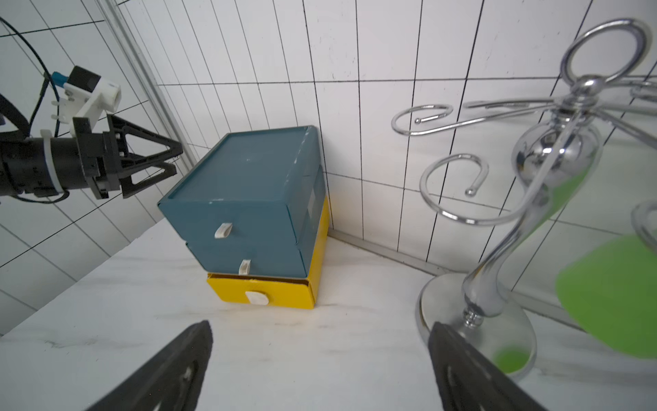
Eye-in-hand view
fingertips to the yellow box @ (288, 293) under 200 millimeters? Answer: no
